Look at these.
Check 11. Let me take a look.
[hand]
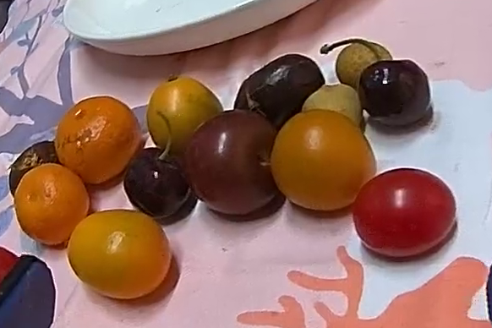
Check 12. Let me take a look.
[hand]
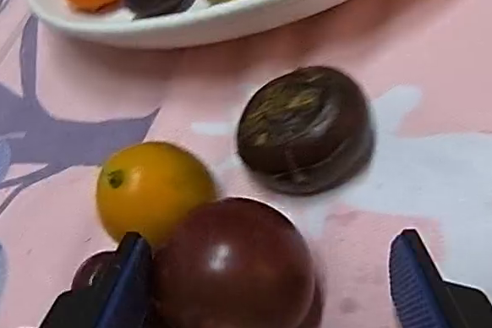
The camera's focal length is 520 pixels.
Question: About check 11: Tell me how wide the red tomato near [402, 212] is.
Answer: roughly 34 mm

